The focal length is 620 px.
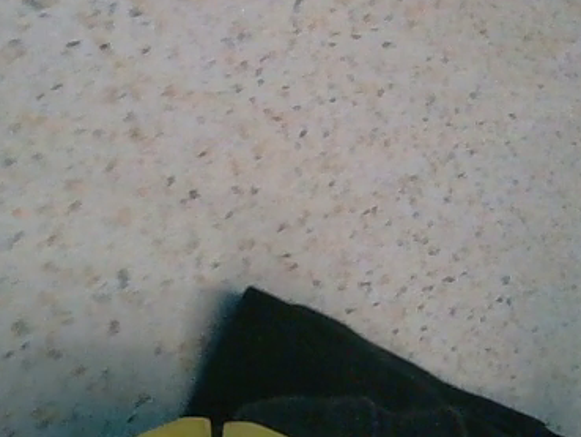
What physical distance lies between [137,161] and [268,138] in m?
0.044

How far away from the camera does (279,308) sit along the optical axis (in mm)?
170

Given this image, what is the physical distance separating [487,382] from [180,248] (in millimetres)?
145

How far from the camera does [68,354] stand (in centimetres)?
13.2

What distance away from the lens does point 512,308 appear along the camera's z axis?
25.8 cm

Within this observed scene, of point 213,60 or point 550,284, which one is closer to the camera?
point 213,60

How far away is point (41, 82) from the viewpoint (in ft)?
0.437

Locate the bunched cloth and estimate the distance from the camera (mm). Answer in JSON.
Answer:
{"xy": [366, 374], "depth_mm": 185}

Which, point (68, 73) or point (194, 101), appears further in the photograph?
point (194, 101)

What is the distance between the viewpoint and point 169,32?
158mm

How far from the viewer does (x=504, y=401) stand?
0.814 ft

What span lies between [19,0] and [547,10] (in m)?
0.252

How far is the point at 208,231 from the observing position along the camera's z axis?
0.161 meters

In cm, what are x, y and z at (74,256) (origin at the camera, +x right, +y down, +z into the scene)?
(-4.9, 0.9, 13.5)

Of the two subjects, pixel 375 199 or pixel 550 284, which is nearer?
pixel 375 199

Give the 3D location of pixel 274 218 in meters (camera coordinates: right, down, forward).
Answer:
(-0.005, 0.000, 0.177)

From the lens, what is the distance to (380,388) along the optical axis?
18.8 centimetres

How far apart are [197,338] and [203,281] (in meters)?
0.015
